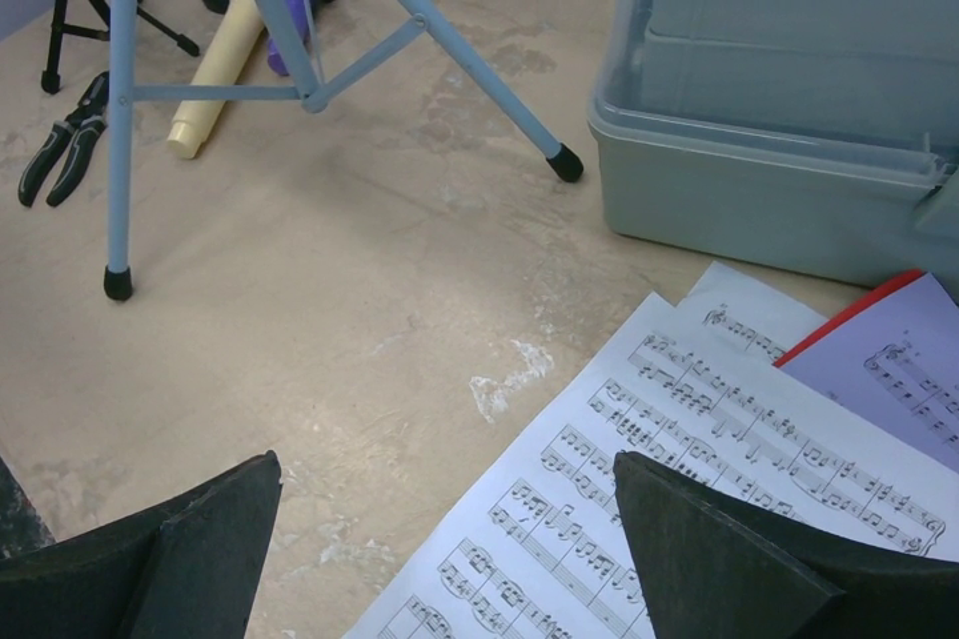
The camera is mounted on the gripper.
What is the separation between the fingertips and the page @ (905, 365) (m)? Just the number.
0.313
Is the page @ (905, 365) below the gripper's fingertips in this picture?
no
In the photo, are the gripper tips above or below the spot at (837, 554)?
above
